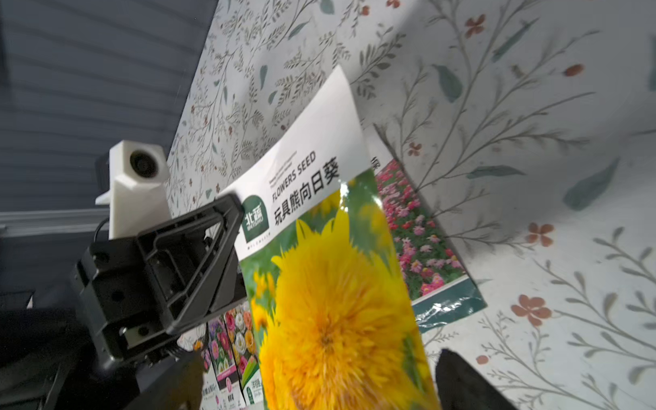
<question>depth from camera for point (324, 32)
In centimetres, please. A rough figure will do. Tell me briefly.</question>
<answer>Its depth is about 30 cm.</answer>
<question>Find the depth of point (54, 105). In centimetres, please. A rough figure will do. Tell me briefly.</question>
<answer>53 cm.</answer>
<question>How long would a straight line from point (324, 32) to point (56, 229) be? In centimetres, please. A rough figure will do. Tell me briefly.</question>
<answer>93 cm or so.</answer>
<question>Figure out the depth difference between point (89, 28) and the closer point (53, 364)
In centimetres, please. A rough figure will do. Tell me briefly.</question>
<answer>Roughly 28 cm farther from the camera.</answer>
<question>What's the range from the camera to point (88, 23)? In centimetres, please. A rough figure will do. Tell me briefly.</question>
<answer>Around 46 cm.</answer>
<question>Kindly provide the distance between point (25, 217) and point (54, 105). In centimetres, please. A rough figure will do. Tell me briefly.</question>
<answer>Close to 39 cm.</answer>
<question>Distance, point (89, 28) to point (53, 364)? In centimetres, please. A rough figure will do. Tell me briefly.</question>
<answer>Around 52 cm.</answer>
